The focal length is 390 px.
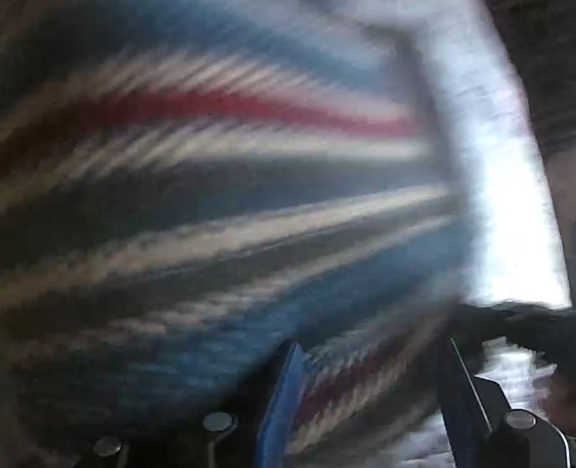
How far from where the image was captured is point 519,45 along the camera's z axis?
1.736 metres

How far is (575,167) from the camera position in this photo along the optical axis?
5.372 ft

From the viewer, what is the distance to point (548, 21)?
156.6 cm

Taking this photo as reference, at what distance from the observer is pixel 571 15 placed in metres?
1.448

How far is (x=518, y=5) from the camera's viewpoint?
1.669 meters

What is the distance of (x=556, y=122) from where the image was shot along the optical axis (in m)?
1.659
